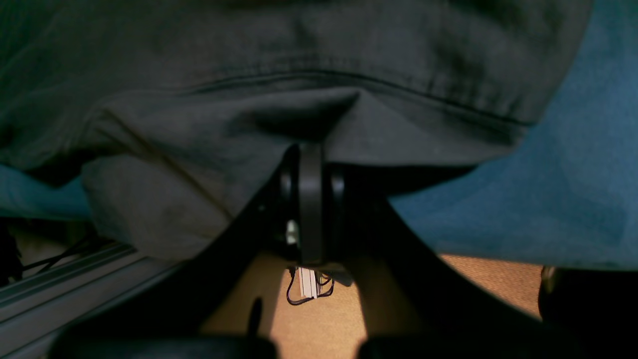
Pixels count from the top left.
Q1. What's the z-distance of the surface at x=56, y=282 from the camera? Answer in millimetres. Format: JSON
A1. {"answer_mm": 282}

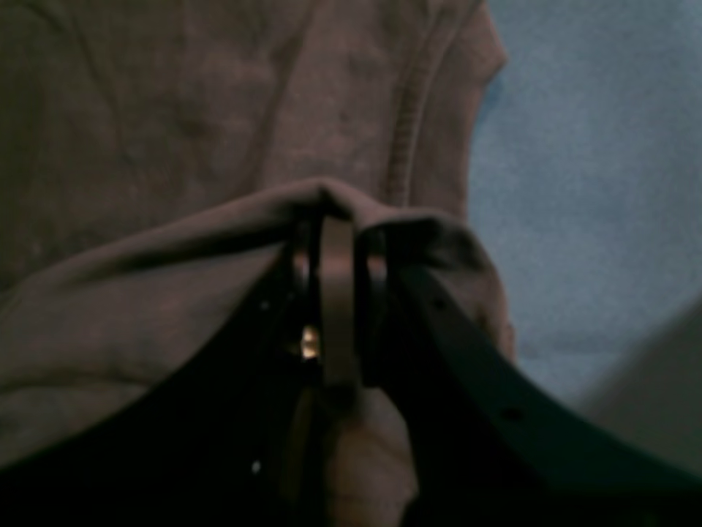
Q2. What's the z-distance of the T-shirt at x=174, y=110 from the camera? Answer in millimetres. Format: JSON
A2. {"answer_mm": 159}

